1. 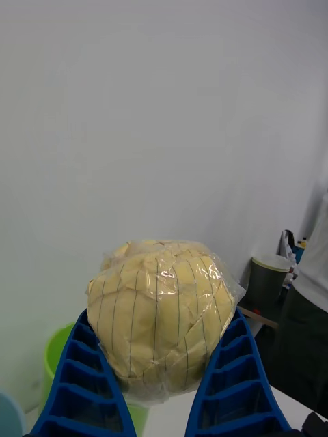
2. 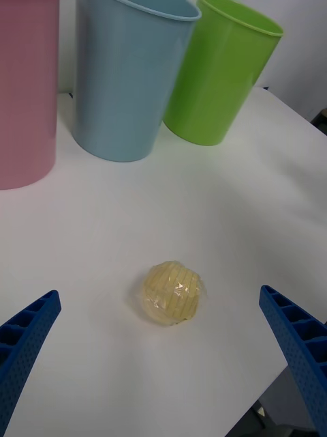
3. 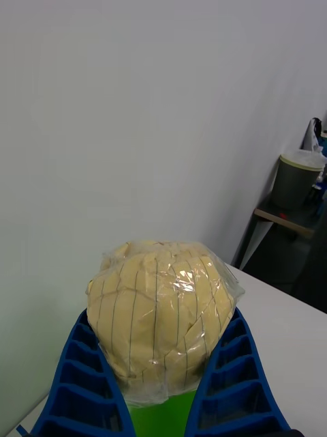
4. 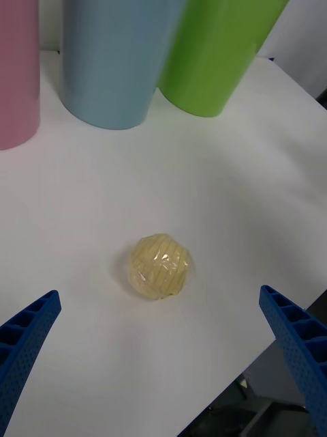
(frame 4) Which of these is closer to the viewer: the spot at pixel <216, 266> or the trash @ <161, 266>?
It looks like the trash @ <161, 266> is nearer.

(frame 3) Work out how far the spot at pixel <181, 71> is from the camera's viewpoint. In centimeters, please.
It's roughly 36.8 cm from the lens.

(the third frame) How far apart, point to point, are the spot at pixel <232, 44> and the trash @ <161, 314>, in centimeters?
50.5 cm

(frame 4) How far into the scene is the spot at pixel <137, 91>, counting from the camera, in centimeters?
Around 39.3 cm.

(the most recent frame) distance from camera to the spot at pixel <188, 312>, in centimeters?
The spot at pixel <188, 312> sits about 30.8 cm away.

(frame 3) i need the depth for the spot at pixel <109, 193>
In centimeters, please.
Close to 34.6 cm.

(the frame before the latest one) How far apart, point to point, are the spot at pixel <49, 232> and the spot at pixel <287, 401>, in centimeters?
Roughly 46.4 cm.

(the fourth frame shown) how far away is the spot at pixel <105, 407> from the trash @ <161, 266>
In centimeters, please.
I'd say 13.3 cm.

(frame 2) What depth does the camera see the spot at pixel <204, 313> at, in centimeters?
Maybe 33.4 cm.

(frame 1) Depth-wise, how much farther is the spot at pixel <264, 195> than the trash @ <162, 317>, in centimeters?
Around 128.3 cm, I think.

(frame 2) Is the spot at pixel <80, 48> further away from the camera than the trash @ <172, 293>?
Yes

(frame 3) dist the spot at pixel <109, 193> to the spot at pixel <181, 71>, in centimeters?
About 19.6 cm apart.

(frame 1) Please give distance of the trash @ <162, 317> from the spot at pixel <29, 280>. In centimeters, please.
Roughly 41.3 cm.

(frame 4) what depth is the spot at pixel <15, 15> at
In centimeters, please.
Its depth is about 24.8 cm.

